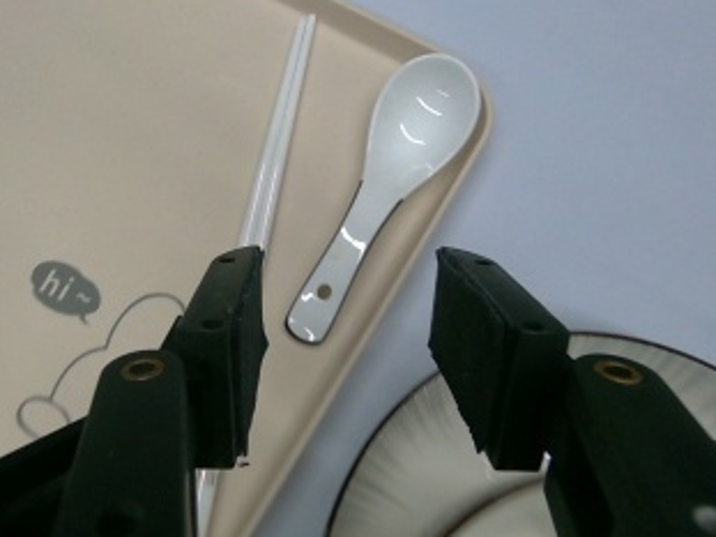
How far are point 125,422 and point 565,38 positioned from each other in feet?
0.91

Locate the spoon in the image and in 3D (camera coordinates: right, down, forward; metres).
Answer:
(401, 141), at (0.018, -0.054, 0.216)

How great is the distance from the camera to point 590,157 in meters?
0.24

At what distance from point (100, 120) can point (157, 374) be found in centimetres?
19.2

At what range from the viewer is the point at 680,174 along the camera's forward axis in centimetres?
24.3

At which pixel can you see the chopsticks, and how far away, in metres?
(279, 141), 0.221 metres

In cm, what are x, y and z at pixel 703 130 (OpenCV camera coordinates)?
(16.2, -6.5, 25.3)

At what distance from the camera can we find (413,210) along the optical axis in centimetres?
22.0

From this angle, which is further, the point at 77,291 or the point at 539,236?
the point at 539,236

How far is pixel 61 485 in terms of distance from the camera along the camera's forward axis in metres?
0.06

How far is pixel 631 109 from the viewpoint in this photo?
252 mm

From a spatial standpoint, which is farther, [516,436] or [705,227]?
[705,227]

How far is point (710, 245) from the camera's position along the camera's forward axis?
0.23 metres

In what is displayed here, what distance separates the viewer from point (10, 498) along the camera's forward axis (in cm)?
5.7

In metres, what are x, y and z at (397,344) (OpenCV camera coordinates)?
(0.015, 0.030, 0.202)

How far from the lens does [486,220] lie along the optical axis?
224 mm

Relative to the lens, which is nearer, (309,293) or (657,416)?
(657,416)

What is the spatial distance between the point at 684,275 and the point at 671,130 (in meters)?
0.07

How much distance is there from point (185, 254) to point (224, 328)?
13.8cm
